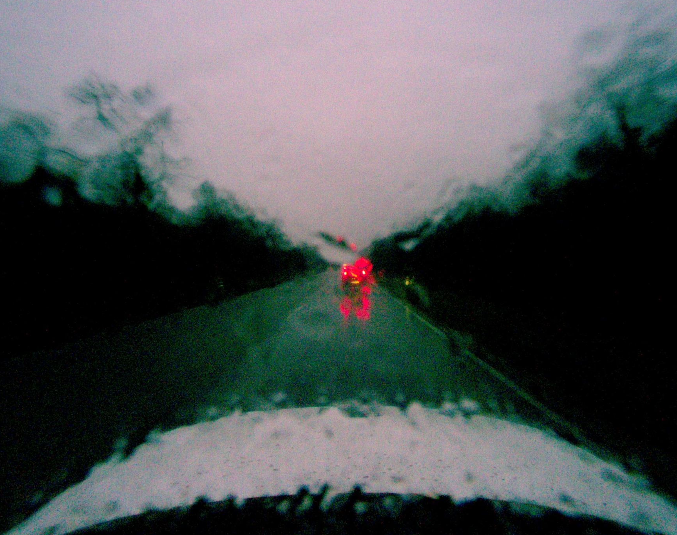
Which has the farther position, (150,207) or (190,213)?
(190,213)

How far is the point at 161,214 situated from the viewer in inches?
904

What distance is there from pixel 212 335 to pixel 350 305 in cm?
1496

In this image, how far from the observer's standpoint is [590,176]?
12224 millimetres

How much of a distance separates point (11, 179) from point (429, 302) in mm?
15014

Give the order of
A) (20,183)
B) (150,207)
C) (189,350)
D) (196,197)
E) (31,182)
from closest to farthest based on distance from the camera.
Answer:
1. (189,350)
2. (20,183)
3. (31,182)
4. (150,207)
5. (196,197)

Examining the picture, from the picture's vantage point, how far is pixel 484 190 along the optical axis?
17.6 meters

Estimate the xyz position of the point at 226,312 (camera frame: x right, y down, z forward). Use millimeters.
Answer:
(-3631, 1433, 12407)

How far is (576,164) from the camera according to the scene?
12.2 m

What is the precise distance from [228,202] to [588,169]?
30.2 m

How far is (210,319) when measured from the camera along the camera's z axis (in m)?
10.9

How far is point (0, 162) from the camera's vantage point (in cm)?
1222

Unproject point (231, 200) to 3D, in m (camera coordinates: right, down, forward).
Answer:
(-10.19, -6.29, 36.09)

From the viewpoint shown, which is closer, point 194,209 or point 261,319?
point 261,319

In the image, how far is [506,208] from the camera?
17.4 metres

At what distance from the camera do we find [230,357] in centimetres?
666

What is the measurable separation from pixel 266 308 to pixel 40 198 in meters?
9.15

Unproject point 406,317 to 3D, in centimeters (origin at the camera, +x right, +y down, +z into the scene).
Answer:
(332, 241, 1871)

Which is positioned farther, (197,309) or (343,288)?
(343,288)

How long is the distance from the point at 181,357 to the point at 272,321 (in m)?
4.05

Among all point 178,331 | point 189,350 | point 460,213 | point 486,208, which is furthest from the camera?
point 460,213

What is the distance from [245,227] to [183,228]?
36.3 ft

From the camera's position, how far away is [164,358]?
6456mm
